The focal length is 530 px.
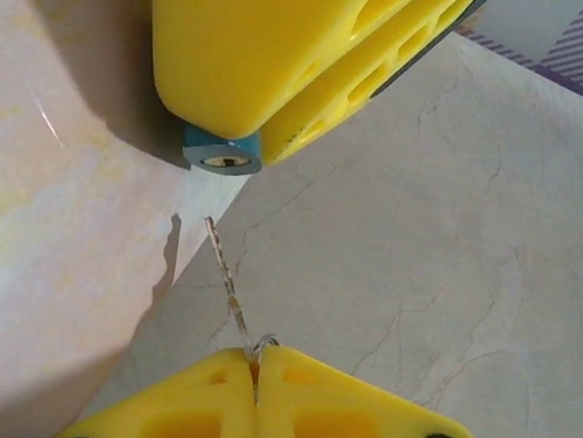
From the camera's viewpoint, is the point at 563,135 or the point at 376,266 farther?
the point at 563,135

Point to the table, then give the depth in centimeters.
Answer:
(436,260), 31.0 centimeters

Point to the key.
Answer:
[227, 280]

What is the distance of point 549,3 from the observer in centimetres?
58.9

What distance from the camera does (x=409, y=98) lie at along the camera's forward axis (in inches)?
16.89

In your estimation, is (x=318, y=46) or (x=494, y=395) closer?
(x=318, y=46)

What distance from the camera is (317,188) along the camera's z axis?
0.313m

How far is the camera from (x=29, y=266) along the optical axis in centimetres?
6.0

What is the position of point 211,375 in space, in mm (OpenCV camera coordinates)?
(-12, 24, 82)

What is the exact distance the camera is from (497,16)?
613mm

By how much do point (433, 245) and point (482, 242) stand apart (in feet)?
0.129

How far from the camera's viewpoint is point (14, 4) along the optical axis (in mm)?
52

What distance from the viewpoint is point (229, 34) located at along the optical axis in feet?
0.213

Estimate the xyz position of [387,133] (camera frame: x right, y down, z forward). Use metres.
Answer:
(0.068, -0.062, 0.382)

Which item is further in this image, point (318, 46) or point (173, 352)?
point (173, 352)

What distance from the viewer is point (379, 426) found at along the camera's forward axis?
7.0cm

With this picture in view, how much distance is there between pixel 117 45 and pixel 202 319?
0.568ft

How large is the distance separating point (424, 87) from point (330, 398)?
41.4 cm

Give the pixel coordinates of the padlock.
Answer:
[222, 153]

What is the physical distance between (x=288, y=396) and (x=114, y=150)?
0.042 metres
